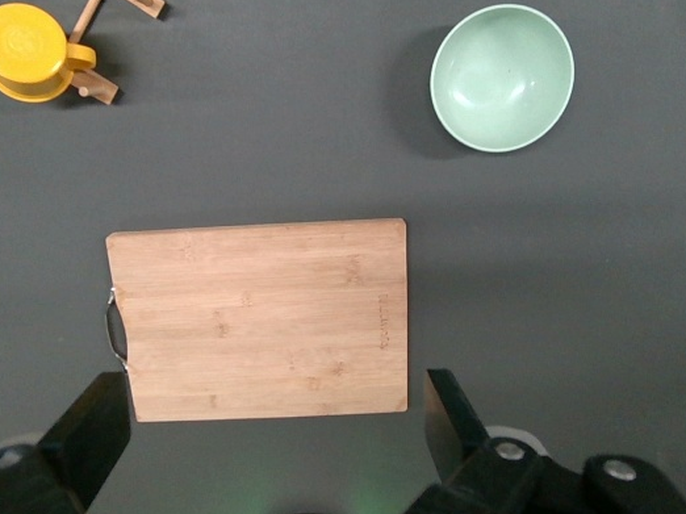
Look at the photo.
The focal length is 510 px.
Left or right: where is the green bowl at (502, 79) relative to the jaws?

Right

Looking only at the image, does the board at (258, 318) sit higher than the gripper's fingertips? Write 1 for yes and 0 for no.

1

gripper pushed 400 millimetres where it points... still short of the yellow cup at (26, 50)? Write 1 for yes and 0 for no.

0

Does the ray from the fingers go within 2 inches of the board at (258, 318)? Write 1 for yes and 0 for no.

0

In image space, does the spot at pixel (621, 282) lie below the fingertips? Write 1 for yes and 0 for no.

0

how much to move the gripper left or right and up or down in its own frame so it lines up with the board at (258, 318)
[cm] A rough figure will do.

Left: 5 centimetres, down: 10 centimetres

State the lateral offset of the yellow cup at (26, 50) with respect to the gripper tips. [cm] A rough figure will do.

Left: 23 centimetres

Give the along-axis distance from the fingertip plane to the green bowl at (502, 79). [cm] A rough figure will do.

37 centimetres

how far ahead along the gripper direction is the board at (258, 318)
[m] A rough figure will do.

0.41 metres

